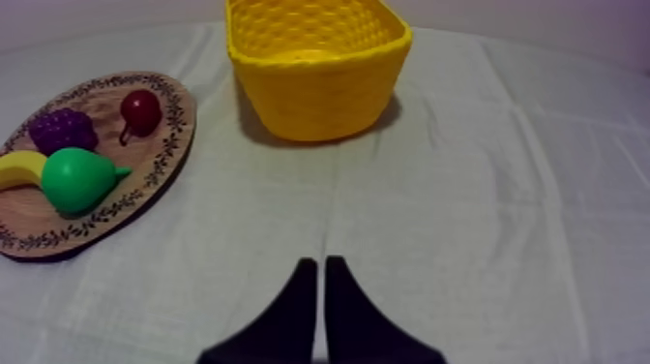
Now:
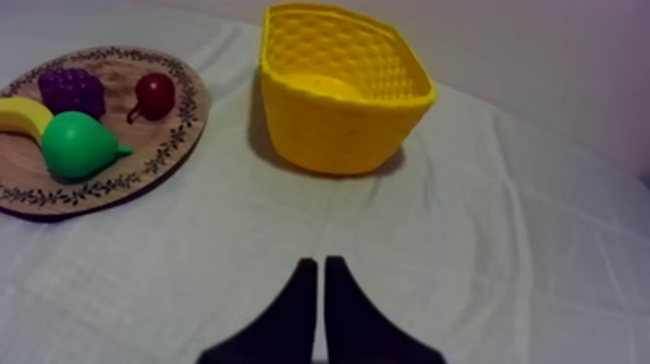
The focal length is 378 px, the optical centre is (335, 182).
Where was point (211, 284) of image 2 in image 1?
[231, 276]
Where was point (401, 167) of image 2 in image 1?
[400, 116]
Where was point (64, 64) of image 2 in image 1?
[51, 109]
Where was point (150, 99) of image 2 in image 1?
[136, 116]
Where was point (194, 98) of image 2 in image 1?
[180, 104]
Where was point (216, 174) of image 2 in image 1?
[215, 170]
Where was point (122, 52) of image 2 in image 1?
[103, 82]
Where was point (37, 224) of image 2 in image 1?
[56, 263]
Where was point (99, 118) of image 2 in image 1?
[93, 149]
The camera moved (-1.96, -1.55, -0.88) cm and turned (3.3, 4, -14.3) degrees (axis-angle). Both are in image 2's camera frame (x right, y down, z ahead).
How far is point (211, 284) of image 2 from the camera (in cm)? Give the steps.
Same point in image 1: (231, 276)
Lens distortion: too large to triangulate
Depth ≈ 27.5 cm
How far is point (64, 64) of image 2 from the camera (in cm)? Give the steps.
Same point in image 1: (51, 109)
Lens distortion: too large to triangulate
Depth ≈ 40.2 cm
